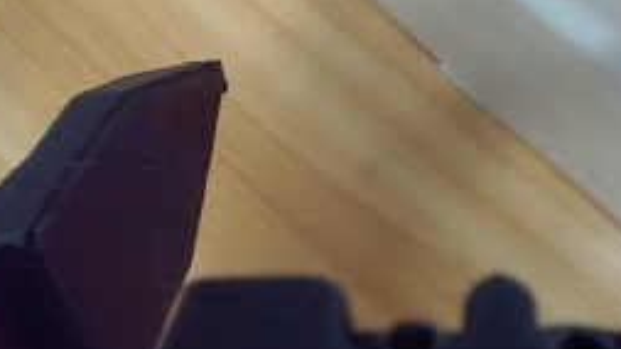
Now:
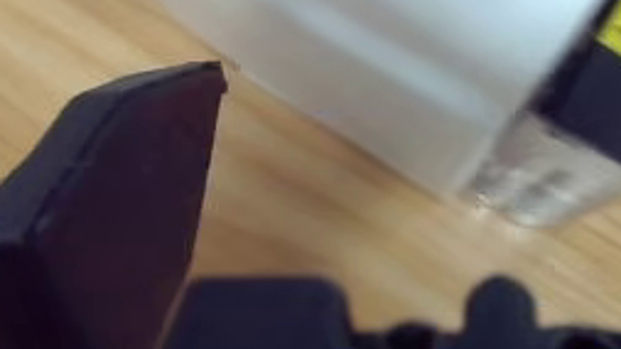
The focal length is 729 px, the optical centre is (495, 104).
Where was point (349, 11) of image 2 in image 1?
out of view
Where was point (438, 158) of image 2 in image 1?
out of view
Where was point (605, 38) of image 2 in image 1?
out of view
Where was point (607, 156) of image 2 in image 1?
out of view
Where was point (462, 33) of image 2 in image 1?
out of view
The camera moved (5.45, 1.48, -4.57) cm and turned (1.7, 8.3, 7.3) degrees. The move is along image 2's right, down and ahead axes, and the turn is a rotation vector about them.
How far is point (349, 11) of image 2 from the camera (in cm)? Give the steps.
Same point in image 1: out of view, so can't triangulate
Estimated depth: about 22.3 cm
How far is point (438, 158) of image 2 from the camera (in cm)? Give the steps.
Same point in image 1: out of view, so can't triangulate
Estimated depth: about 30.2 cm
